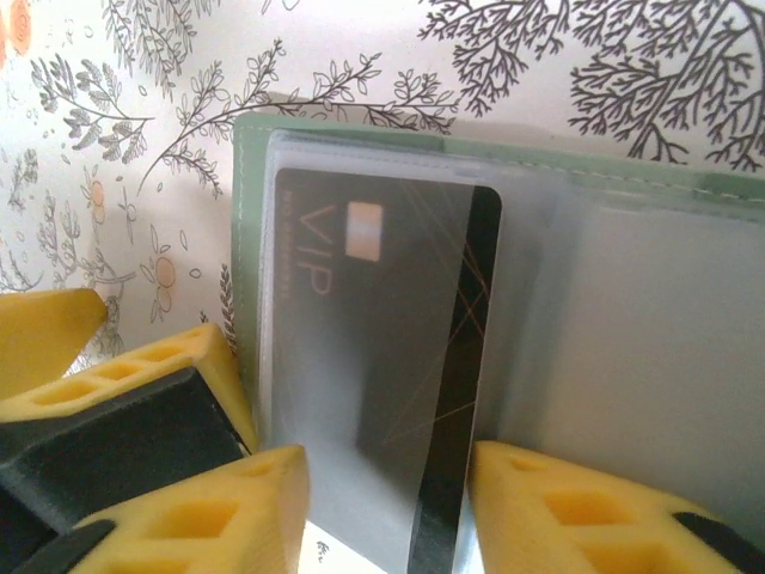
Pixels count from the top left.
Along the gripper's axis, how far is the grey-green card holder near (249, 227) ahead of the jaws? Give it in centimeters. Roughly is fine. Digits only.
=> 6
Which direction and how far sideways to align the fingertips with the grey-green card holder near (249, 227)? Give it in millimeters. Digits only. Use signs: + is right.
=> -39
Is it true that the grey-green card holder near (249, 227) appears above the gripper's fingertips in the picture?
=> yes
